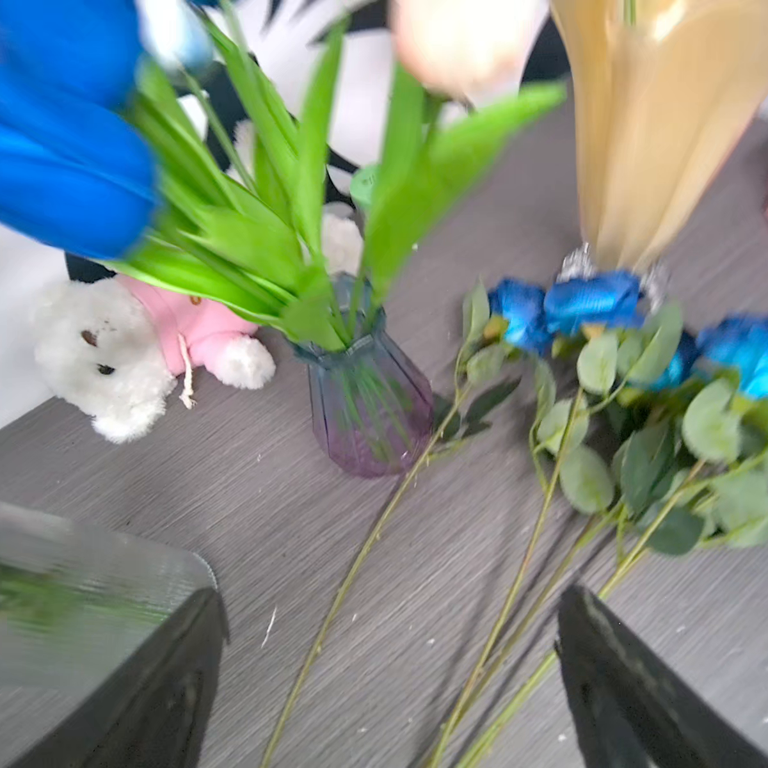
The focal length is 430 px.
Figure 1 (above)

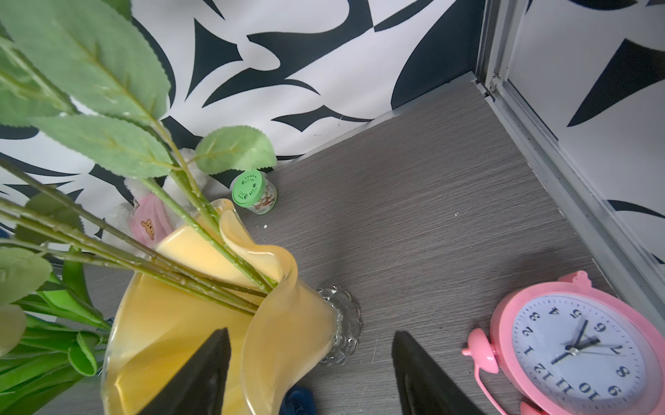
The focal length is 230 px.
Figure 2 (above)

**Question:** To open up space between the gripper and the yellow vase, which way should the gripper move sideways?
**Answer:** right

